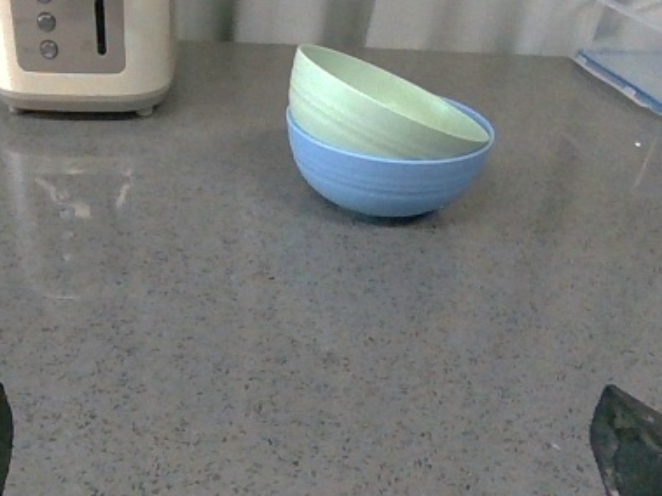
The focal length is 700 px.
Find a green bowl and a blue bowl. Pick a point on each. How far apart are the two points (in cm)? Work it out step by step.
Green bowl: at (360, 109), depth ≈ 39.8 cm
Blue bowl: at (383, 187), depth ≈ 41.6 cm
Gap across the image ≈ 4.6 cm
Depth gap = 41.6 − 39.8 = 1.8 cm
Total distance = √(gap across the image² + depth gap²) = √(4.6² + 1.8²) = 4.9 cm
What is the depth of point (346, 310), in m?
0.370
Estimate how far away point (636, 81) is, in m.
0.687
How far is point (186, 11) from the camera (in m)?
0.795
